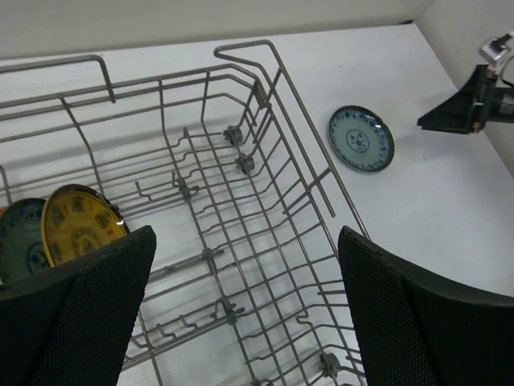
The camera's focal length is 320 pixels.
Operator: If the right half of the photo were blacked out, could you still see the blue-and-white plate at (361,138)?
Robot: no
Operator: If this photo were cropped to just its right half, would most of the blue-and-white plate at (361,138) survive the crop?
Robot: yes
